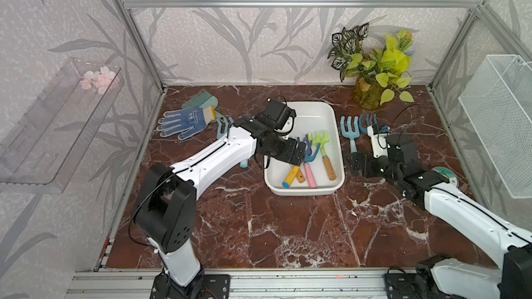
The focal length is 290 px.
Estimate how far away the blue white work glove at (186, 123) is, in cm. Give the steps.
Edge pixels: (157, 127), (216, 119)
Real size ≈ 22.8 cm
Apparent size = sqrt((216 - 157)^2 + (127 - 119)^2) = 60 px
Distance from the camera = focal length * real size / apparent size = 290 * 22.8 / 60 = 110.2 cm
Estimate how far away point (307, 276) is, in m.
0.785
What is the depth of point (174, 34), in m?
1.073
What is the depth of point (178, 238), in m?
0.478
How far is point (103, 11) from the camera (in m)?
0.901
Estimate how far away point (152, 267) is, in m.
0.789
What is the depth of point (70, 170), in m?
0.617
